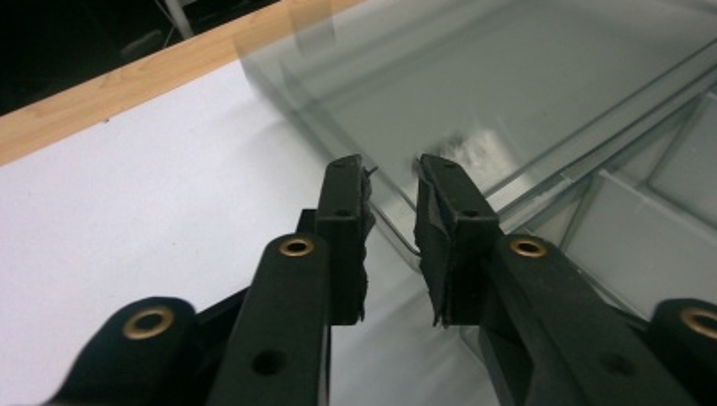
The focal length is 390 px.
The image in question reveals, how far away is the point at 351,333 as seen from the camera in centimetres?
12.6

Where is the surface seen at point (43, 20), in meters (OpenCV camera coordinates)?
(-0.939, -0.545, 1.171)

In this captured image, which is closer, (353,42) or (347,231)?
(347,231)

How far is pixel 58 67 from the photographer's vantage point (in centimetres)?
130.3

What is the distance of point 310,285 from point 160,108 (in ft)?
0.655

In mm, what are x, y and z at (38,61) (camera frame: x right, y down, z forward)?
(-1052, -465, 1288)

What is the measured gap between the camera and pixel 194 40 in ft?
1.017

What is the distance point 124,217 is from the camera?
0.563ft

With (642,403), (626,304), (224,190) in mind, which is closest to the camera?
(642,403)

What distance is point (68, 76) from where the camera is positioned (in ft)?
4.359

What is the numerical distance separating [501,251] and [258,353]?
48 mm

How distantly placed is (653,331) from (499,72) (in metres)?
0.162

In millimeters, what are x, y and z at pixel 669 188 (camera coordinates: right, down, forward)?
(112, -5, 137)

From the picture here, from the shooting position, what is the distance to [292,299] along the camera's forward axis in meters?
0.062

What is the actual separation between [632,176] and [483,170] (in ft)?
0.181

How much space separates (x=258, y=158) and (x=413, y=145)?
2.87 inches

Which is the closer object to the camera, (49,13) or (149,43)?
(49,13)

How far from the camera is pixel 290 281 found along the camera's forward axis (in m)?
0.066

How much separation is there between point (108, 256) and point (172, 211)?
0.098ft

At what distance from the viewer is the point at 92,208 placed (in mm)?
178

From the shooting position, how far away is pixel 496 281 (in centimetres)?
7.5

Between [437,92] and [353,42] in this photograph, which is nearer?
[437,92]

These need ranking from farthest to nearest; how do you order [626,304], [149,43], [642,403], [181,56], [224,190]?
[149,43], [181,56], [224,190], [626,304], [642,403]
